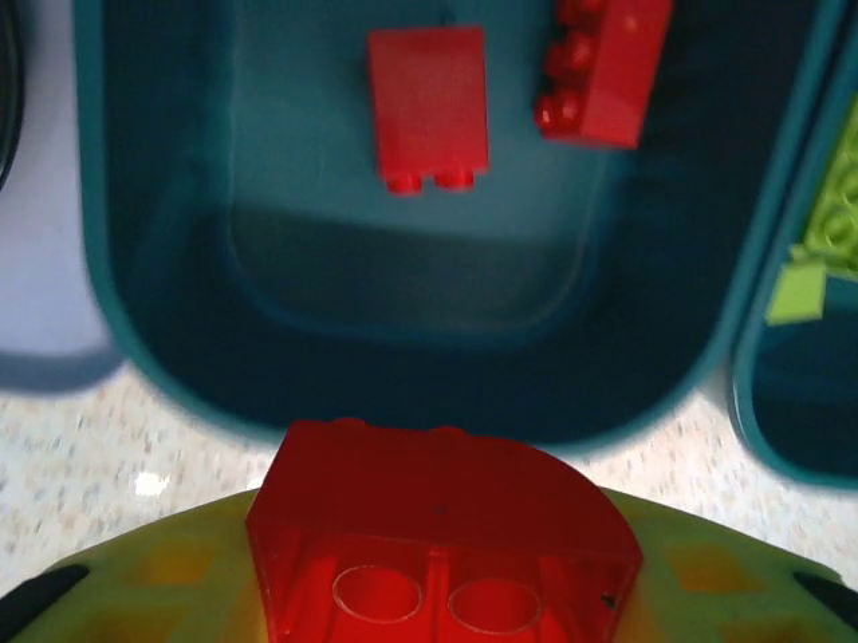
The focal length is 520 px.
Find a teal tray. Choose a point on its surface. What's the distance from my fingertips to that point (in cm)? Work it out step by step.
Where the fingertips would meet: at (436, 512), depth ≈ 9.3 cm
Teal tray: at (174, 308), depth ≈ 14.7 cm
Forward = object depth − fingertip depth = 14.7 − 9.3 = 5.4 cm
Right of the fingertips ≈ -7.3 cm
Down from the fingertips ≈ -3.8 cm
Distance = √(forward² + right² + down²) = √(5.4² + (-7.3)² + (-3.8)²) = 9.8 cm
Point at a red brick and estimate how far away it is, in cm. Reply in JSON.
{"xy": [443, 496], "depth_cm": 7.0}
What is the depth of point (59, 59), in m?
0.150
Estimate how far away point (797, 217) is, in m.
0.136
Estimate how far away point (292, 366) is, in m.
0.167
